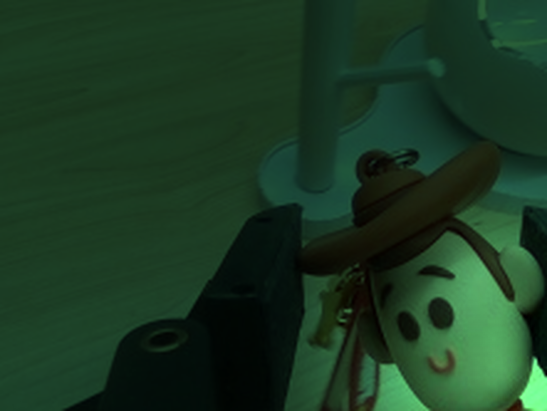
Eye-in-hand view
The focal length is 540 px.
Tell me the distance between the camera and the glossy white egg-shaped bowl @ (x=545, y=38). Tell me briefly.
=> Somewhere near 12.2 inches.
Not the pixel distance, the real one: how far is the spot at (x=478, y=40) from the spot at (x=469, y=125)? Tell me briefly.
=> roughly 2.0 inches
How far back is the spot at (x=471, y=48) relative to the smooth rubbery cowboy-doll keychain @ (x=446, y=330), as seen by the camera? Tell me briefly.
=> Estimated 6.3 inches.
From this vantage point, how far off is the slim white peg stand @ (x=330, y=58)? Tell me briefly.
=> Approximately 8.4 inches.
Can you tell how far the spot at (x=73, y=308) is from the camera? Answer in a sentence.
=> The depth is 9.9 inches.
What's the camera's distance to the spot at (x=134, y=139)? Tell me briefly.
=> Somewhere near 12.3 inches.
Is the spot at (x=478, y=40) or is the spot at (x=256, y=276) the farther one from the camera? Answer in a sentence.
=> The spot at (x=478, y=40) is farther.
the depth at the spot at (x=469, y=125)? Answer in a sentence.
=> I'd estimate 10.8 inches.
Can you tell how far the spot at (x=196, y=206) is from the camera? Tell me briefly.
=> 11.2 inches or so.
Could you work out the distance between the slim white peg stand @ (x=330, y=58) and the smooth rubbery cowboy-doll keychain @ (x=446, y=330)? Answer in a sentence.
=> My estimate is 6.0 inches.
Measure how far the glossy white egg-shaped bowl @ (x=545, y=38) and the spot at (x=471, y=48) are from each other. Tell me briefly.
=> About 4.2 inches, straight-line.
